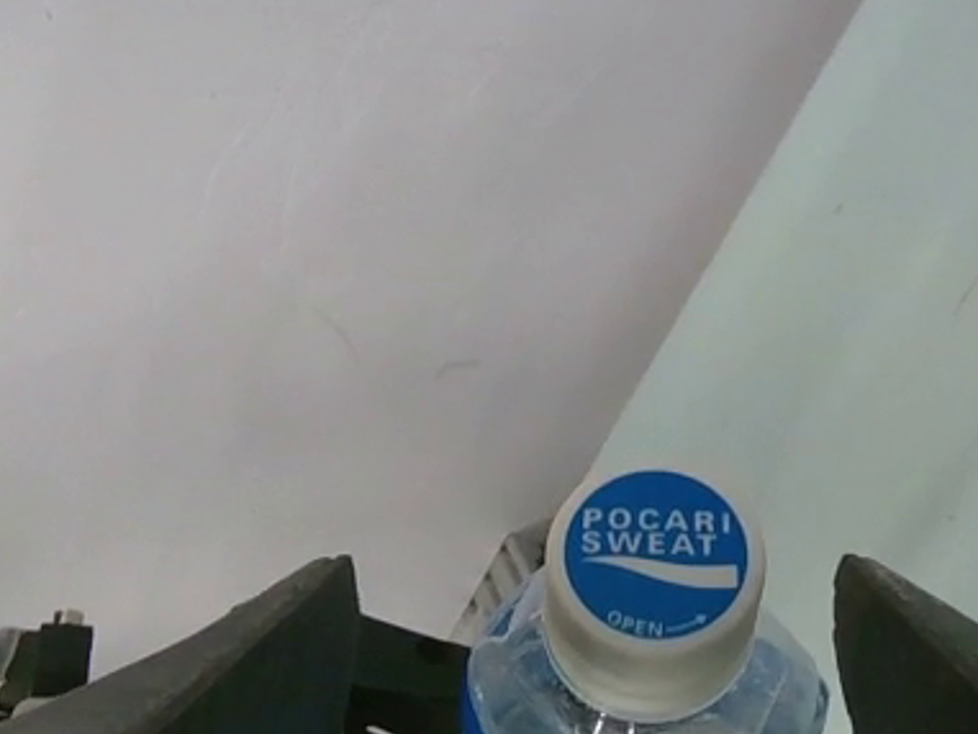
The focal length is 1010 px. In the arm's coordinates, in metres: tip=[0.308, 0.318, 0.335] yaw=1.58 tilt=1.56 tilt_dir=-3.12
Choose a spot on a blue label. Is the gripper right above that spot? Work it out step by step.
Blue label: at (655, 547)
Spot straight below the gripper: (593, 576)
Error right in the image ≈ 0.008 m
Error up in the image ≈ 0.003 m
Image right, in the arm's axes = (cos(yaw), sin(yaw)) = (cos(1.58), sin(1.58)) = (-0.009, 1.000)
Image up, in the arm's axes = (-sin(yaw), cos(yaw)) = (-1.000, -0.009)
Move = error right * image right + error up * image up = 0.008 * (-0.009, 1.000) + 0.003 * (-1.000, -0.009) = (-0.003, 0.008) m
Goal = tip + move = (0.308, 0.318) + (-0.003, 0.008) = (0.305, 0.326) m
Distance to move = sqrt((-0.003)^2 + 0.008^2) = 0.009 m
Lined up (within 0.02 m)? 0.009 < 0.02, so yes
